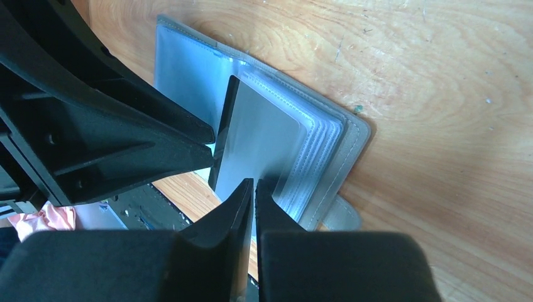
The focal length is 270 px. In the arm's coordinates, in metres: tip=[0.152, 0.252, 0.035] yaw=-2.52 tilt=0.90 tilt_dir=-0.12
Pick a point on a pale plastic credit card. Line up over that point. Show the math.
Pale plastic credit card: pixel (258, 135)
Spot straight below the gripper: (278, 173)
Error right in the picture ≈ -0.002 m
Error up in the picture ≈ 0.027 m
Picture right, in the arm's axes = (cos(yaw), sin(yaw)) = (cos(-2.52), sin(-2.52)) = (-0.813, -0.582)
Picture up, in the arm's axes = (-sin(yaw), cos(yaw)) = (0.582, -0.813)
Move = error right * picture right + error up * picture up = -0.002 * (-0.813, -0.582) + 0.027 * (0.582, -0.813) = (0.017, -0.021) m
Target = tip + move = (0.152, 0.252) + (0.017, -0.021) = (0.169, 0.231) m
Distance to move = sqrt(0.017^2 + (-0.021)^2) = 0.027 m
Lined up already (within 0.02 m)? 0.027 >= 0.02, so no
